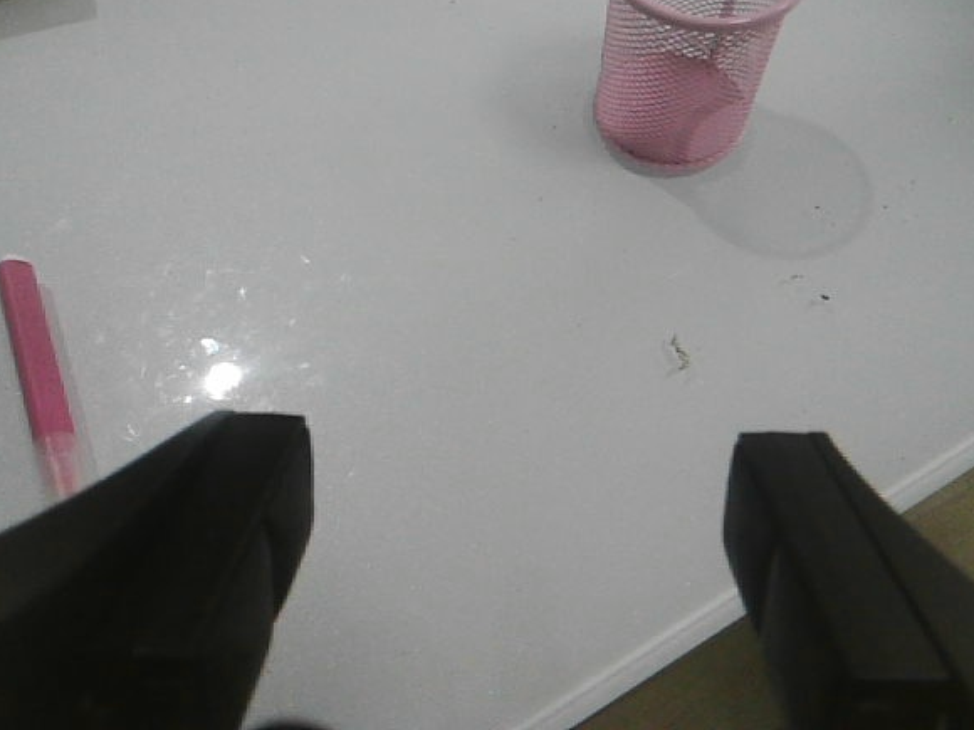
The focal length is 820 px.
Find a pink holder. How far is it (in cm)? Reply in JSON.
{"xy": [699, 42], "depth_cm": 34.6}
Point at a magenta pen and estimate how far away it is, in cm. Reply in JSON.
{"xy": [36, 373], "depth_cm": 34.6}
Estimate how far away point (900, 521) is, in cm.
8.9
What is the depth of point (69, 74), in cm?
45.2
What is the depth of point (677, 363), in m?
0.365
